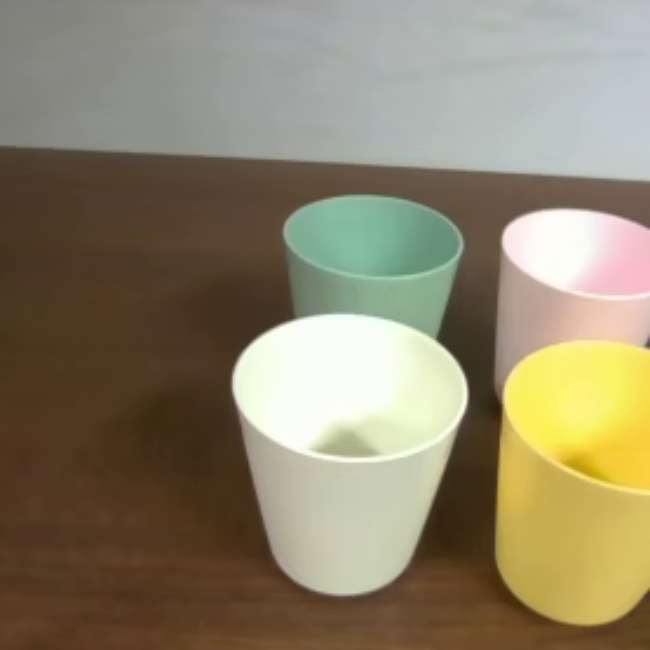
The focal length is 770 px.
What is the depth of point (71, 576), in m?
0.292
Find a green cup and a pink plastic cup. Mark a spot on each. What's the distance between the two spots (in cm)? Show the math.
Green cup: at (371, 245), depth: about 36.9 cm
Pink plastic cup: at (592, 268), depth: about 36.2 cm
Gap in the image plane: about 10.6 cm
Depth gap = 36.9 - 36.2 = 0.7 cm
Distance = sqrt(gap in the image plane^2 + depth gap^2) = sqrt(10.6^2 + 0.7^2) = 10.6 cm
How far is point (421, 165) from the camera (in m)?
0.601
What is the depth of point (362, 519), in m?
0.250
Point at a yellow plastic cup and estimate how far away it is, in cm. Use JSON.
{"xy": [627, 435], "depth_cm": 29.0}
